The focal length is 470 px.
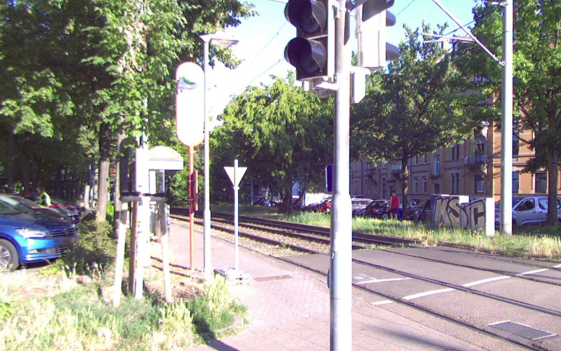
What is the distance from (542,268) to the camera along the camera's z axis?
29.1ft

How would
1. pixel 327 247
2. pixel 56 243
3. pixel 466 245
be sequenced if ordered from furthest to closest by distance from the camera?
pixel 327 247 > pixel 466 245 > pixel 56 243

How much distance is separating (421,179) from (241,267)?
52952mm

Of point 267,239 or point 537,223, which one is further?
point 537,223

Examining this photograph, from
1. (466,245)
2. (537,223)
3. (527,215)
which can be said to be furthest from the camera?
(527,215)

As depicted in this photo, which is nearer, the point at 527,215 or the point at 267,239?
the point at 267,239

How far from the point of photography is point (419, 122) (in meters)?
28.1

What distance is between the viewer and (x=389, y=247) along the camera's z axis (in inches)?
506

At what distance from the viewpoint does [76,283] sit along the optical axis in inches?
289

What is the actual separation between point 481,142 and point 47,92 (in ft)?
140

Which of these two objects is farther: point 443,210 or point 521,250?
point 443,210

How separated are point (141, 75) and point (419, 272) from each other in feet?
19.6

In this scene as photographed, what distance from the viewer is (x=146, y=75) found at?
20.2 feet

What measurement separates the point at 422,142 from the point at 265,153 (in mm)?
10717

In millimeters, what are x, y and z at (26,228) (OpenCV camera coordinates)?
(-4714, 960, 9188)

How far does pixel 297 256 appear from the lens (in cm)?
1148

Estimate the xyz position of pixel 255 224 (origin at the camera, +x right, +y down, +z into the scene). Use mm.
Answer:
(-1336, 2661, 26665)

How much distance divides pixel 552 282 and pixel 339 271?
3789 millimetres

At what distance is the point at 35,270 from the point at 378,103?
24.8 metres

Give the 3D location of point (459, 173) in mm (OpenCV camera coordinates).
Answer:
(19777, -215, 50425)

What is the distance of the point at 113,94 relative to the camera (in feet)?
20.7

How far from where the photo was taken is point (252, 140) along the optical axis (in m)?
30.8

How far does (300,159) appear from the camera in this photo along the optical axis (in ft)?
102
